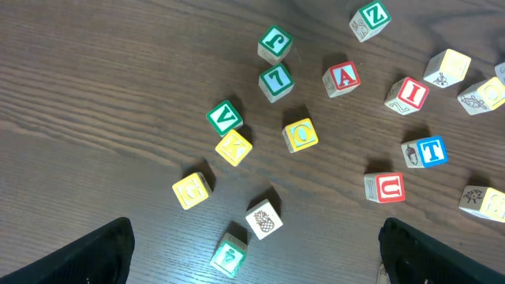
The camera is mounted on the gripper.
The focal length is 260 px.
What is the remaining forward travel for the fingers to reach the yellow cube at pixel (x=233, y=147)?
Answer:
17.7 cm
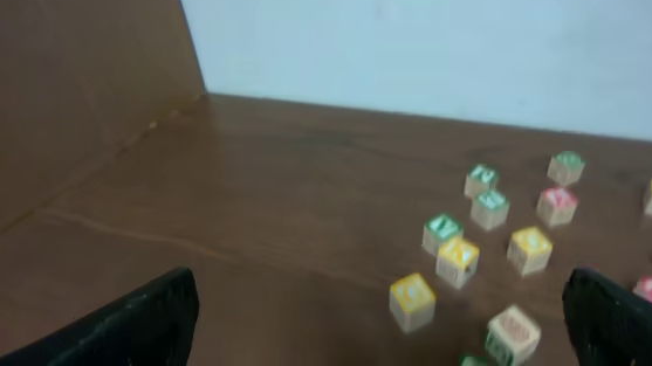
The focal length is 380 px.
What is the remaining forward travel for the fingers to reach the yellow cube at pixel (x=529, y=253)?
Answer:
21.2 cm
